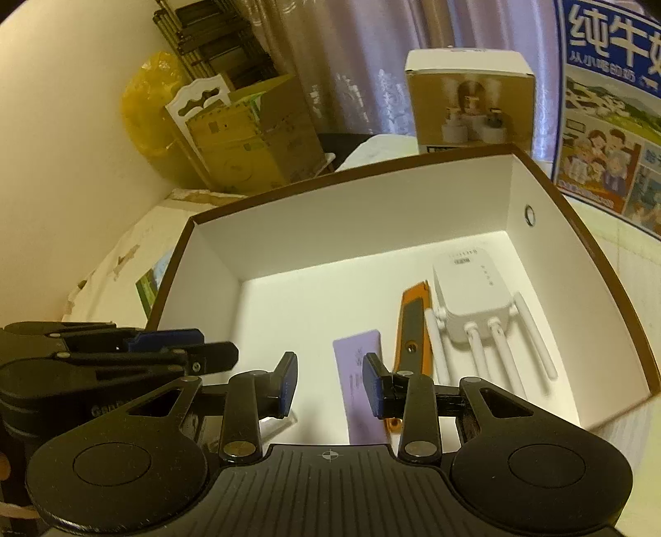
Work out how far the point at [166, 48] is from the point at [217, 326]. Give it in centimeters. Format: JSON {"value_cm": 154.1}
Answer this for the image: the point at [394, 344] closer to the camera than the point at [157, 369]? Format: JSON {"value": false}
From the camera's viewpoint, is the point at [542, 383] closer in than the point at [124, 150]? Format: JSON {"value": true}
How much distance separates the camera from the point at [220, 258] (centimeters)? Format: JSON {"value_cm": 34.7}
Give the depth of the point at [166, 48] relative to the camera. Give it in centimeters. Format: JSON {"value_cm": 100.5}
